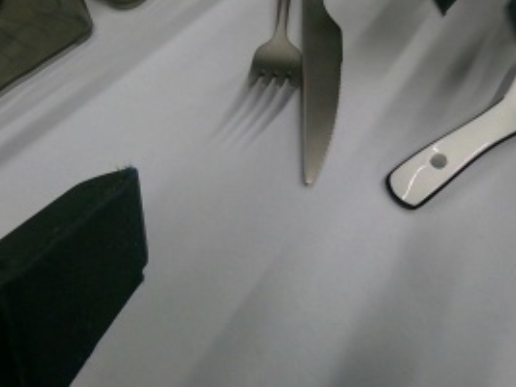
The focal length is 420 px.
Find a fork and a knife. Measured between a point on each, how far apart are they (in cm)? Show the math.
Fork: at (278, 56), depth ~ 19.5 cm
Knife: at (322, 45), depth ~ 20.1 cm
Offset across the image ~ 2.2 cm
Depth offset = 20.1 - 19.5 = 0.6 cm
Total distance = sqrt(offset across the image**2 + depth offset**2) = sqrt(2.2**2 + 0.6**2) = 2.3 cm
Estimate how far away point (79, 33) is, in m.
0.190
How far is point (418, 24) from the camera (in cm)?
22.2
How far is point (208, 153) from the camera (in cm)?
16.3
